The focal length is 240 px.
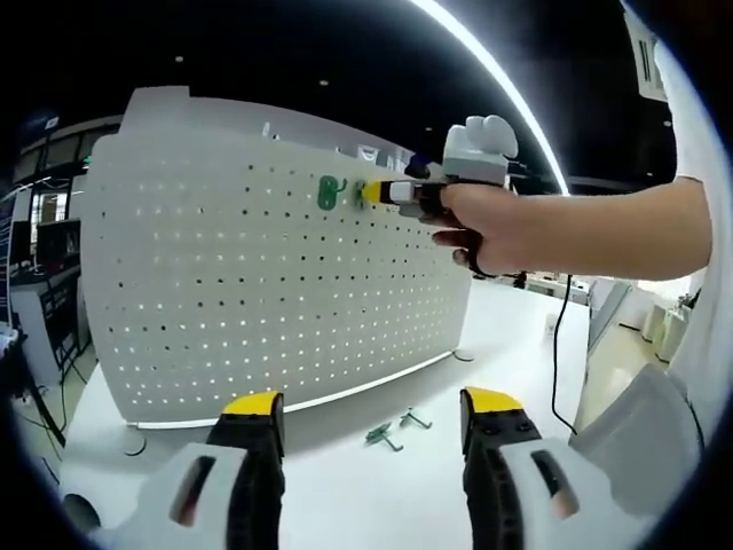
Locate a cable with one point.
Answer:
(556, 356)

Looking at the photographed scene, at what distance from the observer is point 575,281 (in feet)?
9.217

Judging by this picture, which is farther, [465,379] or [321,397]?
[465,379]

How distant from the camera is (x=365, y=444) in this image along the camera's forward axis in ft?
0.904

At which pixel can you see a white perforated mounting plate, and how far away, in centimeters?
[252, 275], 25.7 centimeters

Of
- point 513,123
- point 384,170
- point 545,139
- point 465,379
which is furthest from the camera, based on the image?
point 513,123

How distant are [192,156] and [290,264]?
0.582 ft

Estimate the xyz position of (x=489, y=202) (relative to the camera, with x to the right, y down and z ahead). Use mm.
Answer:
(99, -64, 176)

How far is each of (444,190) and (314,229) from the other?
0.538ft

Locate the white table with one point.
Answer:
(389, 493)

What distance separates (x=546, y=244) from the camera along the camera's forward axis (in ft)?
0.477

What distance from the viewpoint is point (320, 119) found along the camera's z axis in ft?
8.400

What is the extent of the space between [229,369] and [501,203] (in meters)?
0.345

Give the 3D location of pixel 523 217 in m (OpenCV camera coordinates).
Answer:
(0.118, -0.048, 0.154)

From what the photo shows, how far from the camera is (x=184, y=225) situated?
19.6cm

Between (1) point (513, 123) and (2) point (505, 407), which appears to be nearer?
(2) point (505, 407)

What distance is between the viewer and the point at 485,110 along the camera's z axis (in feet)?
7.446

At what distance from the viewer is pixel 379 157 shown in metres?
2.684

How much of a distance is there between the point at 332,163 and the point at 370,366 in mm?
329

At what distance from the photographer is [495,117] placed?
0.170m
